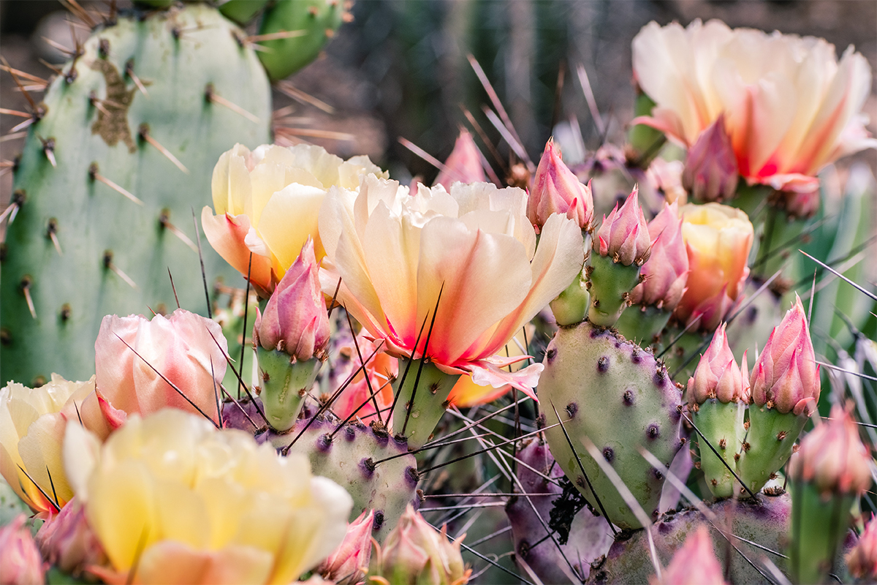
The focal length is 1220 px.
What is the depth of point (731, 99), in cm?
56.7
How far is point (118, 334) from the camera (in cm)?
41.3
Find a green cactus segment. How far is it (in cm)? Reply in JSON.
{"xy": [609, 414], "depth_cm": 45.0}
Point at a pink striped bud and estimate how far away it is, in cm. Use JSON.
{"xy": [295, 311], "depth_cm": 39.0}
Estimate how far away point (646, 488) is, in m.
0.449
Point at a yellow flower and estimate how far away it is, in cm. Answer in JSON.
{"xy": [272, 205], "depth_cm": 42.4}
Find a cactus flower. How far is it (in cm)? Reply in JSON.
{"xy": [446, 270], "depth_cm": 38.9}
